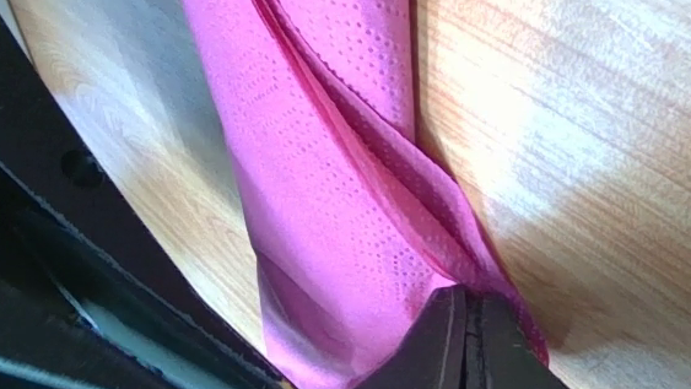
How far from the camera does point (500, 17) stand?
103 mm

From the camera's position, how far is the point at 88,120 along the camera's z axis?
33.1 cm

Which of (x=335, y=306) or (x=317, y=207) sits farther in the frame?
(x=335, y=306)

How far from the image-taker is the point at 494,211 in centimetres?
13.0

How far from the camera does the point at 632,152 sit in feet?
0.318

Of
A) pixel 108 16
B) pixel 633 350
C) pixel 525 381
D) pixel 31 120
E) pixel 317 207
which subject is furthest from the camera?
pixel 108 16

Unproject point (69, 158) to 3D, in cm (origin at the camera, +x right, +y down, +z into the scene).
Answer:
(-5.9, -0.8, 18.3)

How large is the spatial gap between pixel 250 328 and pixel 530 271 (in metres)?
0.204

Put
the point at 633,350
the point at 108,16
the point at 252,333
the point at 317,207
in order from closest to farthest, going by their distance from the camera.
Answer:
1. the point at 633,350
2. the point at 317,207
3. the point at 108,16
4. the point at 252,333

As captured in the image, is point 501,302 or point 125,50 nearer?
point 501,302

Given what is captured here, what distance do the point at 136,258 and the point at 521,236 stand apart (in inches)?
3.67

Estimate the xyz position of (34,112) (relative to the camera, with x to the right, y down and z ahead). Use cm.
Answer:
(-6.4, -1.7, 17.8)

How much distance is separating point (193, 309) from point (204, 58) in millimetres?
63

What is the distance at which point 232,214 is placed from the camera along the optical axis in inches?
9.80

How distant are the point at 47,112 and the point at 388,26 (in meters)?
0.093

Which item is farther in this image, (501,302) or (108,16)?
(108,16)

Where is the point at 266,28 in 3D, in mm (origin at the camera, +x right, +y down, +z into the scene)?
(-12, -26, 129)

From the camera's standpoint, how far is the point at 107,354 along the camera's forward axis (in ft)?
0.575

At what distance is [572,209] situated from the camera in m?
0.113

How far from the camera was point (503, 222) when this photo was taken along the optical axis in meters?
0.130

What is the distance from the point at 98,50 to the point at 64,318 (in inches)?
4.63

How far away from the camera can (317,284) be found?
0.180 meters

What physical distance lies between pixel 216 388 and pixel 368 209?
74 millimetres
